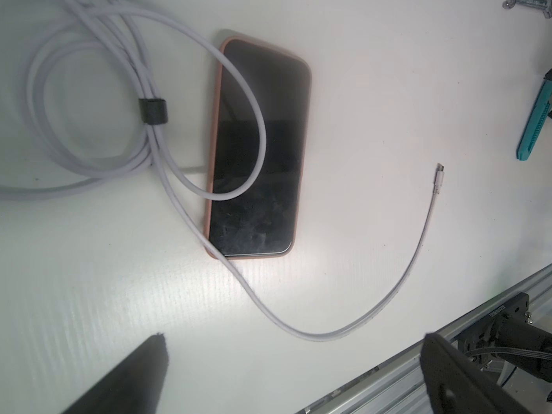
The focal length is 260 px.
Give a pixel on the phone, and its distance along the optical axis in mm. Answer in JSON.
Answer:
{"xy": [276, 214], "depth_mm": 212}

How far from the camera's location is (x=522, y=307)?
0.443m

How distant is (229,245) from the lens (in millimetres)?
200

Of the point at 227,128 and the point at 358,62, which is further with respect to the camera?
the point at 358,62

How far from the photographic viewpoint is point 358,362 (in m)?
0.293

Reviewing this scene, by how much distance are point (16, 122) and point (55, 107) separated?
0.061 feet

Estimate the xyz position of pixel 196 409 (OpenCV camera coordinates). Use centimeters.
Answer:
(-6.2, 14.9, 22.0)

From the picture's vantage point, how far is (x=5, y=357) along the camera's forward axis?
0.164 metres

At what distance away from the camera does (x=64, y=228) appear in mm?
165

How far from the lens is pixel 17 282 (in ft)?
0.528

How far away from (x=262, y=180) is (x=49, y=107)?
13.1cm

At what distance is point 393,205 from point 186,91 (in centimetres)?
22.8

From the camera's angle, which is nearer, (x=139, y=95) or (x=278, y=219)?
(x=139, y=95)

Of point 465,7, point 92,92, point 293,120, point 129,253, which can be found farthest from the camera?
point 465,7

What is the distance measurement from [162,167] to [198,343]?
129 mm

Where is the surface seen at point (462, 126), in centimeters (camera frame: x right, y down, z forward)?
(23.8, -9.6, 31.6)

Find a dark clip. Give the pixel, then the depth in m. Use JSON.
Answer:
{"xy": [152, 111], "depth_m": 0.162}

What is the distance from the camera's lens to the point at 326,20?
0.707 feet

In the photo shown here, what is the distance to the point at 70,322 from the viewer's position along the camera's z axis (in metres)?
0.175

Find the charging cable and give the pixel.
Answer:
(262, 145)
